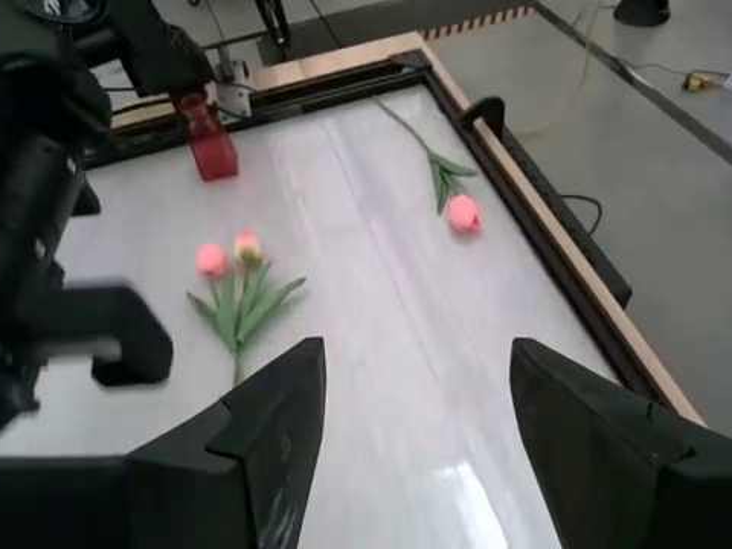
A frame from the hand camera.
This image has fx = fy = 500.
> Tell me: point (208,331) or point (314,496), which is nearer the camera? Answer in JSON.
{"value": "point (314,496)"}
> How much distance separates the camera from point (555,69) (centimeters)? Answer in JSON.
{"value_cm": 244.6}
> Depth check: is point (418,211) in front of point (284,433) from the camera's point of view? Answer in JSON.
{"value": false}
> Could you tell me how far apart point (520,96) and point (208,331) really are (centimeters)? Answer in JSON.
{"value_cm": 219.0}
> What's the camera's distance to point (520,96) (centimeters)? Answer in JSON.
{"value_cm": 231.9}
> Straight-line distance, point (418,211) to point (531,334) (centimeters)? Answer in JSON.
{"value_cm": 21.9}
